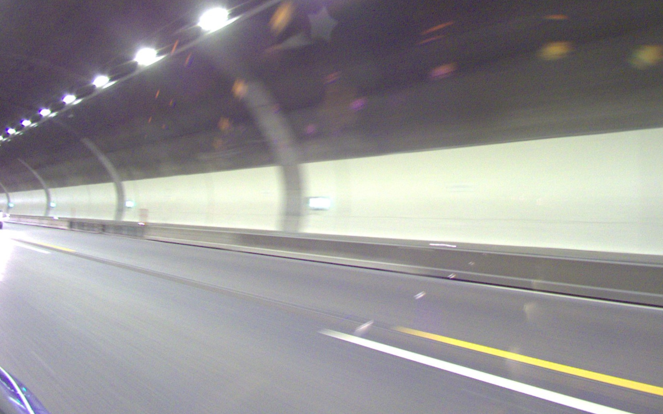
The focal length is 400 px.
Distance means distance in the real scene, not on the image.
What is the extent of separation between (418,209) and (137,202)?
23.3 meters

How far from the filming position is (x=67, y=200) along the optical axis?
132 feet

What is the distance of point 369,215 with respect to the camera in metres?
15.1

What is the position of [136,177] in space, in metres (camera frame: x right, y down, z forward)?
(-14.04, -2.06, 28.66)

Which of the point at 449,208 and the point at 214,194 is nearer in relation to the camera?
the point at 449,208

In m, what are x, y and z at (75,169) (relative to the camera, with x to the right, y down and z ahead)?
(-22.67, -3.25, 35.31)

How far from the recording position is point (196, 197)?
2384 cm

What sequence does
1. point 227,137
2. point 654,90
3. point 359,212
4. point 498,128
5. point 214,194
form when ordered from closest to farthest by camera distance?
point 654,90 < point 498,128 < point 359,212 < point 227,137 < point 214,194

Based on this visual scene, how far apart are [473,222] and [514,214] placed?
1.24 meters

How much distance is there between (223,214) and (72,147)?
18.5 meters

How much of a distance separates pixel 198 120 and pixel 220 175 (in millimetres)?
3184

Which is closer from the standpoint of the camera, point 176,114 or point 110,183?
point 176,114

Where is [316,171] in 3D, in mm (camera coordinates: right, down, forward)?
(-627, -1475, 16896)

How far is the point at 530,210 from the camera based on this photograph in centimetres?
1137

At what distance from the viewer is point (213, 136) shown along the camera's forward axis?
20175 millimetres

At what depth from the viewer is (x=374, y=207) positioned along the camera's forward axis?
49.3 feet

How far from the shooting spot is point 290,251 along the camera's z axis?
33.2ft

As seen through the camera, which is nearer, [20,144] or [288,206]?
[288,206]

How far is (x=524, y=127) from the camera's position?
11.1 m

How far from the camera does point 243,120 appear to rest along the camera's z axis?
18.1 meters

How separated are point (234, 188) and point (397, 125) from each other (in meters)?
10.7

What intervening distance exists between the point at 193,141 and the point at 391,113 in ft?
41.1

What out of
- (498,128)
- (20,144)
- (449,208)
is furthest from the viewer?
(20,144)
